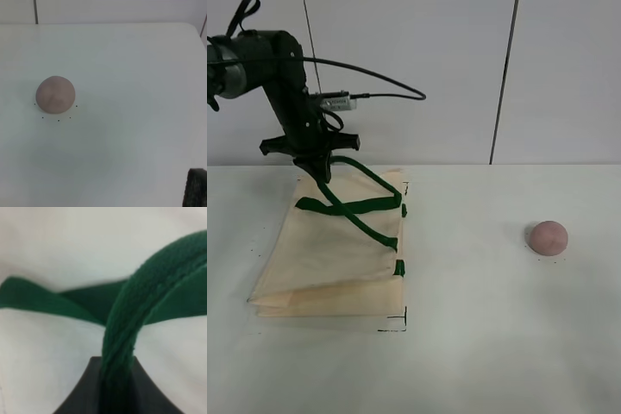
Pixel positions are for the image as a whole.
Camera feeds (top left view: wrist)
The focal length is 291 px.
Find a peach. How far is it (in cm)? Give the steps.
Location: (55, 94)
Opposite edges: (46, 113), (64, 78)
Span in pixels = sqrt((64 - 46)^2 + (113 - 78)^2) = 39 px
Physical span: about 6.6 cm
Distance = focal length * physical span / span in pixels = 291 * 6.6 / 39 = 49.2 cm
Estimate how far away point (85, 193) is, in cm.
40.1
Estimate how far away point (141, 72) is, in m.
0.579
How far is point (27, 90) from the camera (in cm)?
54.5
